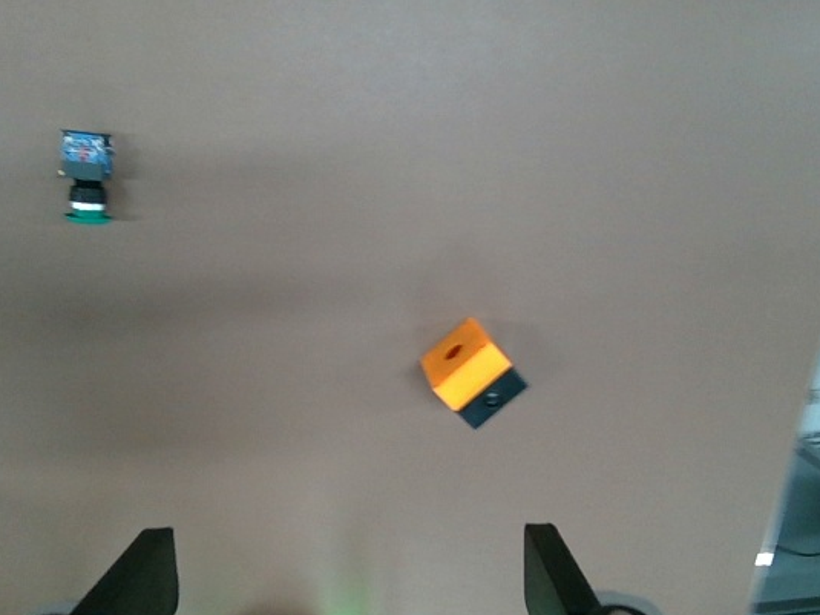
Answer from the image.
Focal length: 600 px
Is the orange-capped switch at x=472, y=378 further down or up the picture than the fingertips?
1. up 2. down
1.
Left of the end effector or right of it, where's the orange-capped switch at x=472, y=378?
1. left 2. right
2.
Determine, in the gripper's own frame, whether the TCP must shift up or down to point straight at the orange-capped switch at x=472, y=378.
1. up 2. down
2.
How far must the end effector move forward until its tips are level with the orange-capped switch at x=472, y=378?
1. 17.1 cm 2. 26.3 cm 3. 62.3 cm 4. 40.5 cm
4.
